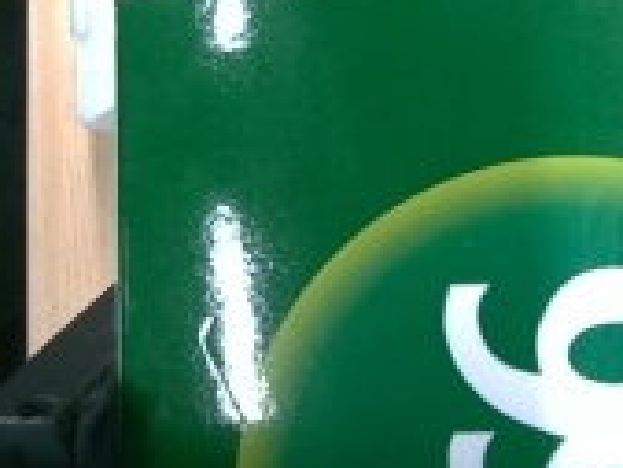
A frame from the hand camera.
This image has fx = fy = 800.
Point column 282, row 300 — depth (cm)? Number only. 7.1
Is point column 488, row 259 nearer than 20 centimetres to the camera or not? yes
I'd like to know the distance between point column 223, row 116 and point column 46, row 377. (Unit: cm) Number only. 2.8
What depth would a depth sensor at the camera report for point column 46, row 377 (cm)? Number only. 7.7
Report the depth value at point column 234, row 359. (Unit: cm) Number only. 7.2
